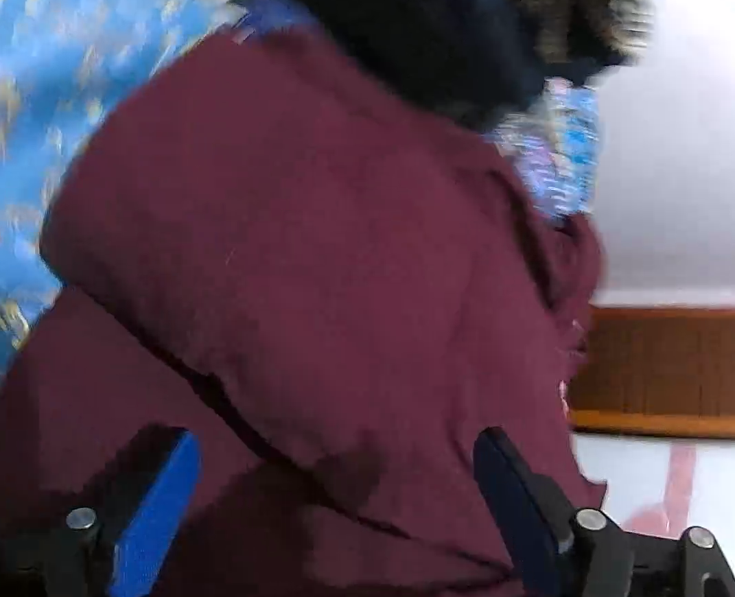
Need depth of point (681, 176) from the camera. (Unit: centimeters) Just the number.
134.4
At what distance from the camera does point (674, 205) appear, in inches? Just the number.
58.2
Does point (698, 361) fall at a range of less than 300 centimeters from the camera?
yes
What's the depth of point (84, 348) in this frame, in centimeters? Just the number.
10.9
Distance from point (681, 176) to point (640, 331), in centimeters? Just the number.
91.0
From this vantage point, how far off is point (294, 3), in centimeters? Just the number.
18.2
